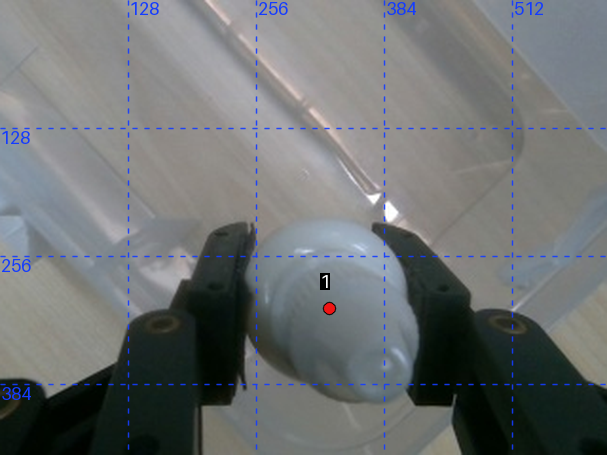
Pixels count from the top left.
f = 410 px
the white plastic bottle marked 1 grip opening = 3.0 centimeters.
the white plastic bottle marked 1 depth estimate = 6.7 centimeters.
